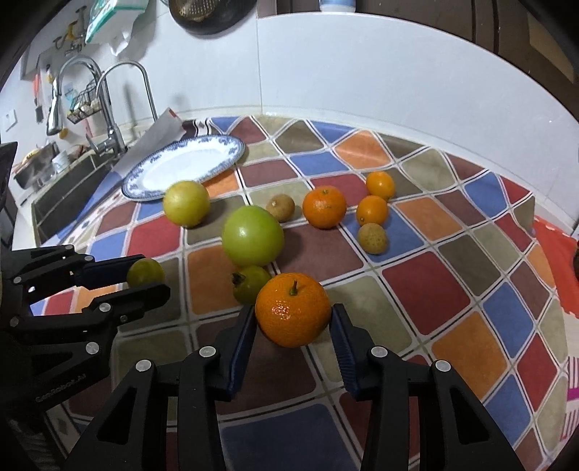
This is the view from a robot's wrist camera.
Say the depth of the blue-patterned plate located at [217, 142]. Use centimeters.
Approximately 36.1 centimeters.
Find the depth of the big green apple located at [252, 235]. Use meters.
0.155 meters or so.
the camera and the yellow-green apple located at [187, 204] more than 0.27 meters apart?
No.
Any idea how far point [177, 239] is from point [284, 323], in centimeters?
My estimate is 16.3 centimeters.
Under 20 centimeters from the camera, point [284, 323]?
Yes.
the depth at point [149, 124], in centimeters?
Approximately 48.2 centimeters.
